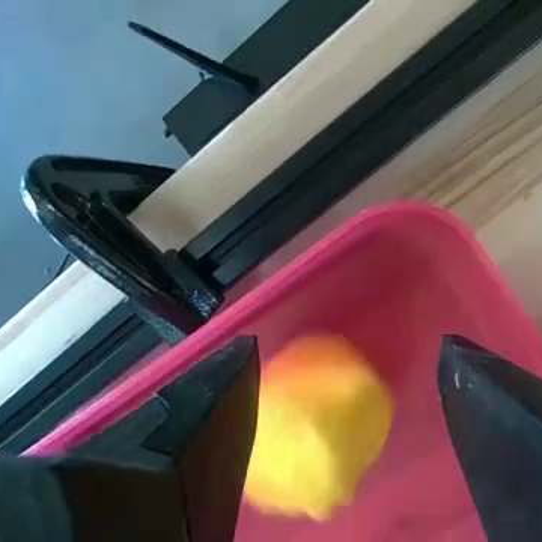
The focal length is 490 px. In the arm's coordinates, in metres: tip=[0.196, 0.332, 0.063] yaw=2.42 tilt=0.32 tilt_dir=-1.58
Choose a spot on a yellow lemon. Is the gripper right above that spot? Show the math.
Yellow lemon: at (310, 422)
Spot straight below the gripper: (378, 311)
Gap right in the image ≈ -0.016 m
Gap up in the image ≈ -0.025 m
Image right, in the arm's axes = (cos(yaw), sin(yaw)) = (cos(2.42), sin(2.42)) = (-0.751, 0.661)
Image up, in the arm's axes = (-sin(yaw), cos(yaw)) = (-0.661, -0.751)
Move = gap right * image right + gap up * image up = -0.016 * (-0.751, 0.661) + (-0.025) * (-0.661, -0.751) = (0.029, 0.008) m
New position = tip + move = (0.196, 0.332) + (0.029, 0.008) = (0.225, 0.340) m
Length of the move = sqrt(0.029^2 + 0.008^2) = 0.030 m
Lined up (within 0.02 m)? 0.030 >= 0.02, so no
